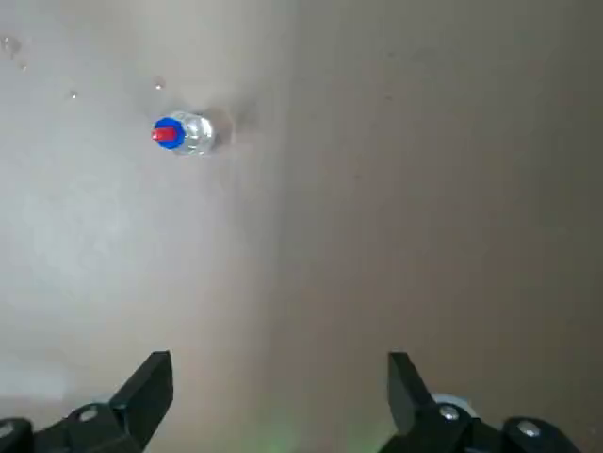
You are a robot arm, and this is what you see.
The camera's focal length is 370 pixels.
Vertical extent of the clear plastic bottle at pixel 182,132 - 11.3 centimeters.
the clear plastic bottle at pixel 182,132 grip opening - 5.5 centimeters.
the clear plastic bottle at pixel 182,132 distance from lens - 41.9 centimeters.
